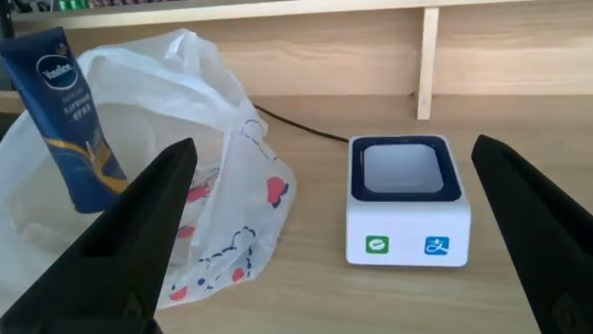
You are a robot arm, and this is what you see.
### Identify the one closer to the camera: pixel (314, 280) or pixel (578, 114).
pixel (314, 280)

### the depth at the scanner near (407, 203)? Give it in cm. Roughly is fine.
28

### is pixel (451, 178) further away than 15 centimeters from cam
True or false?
True

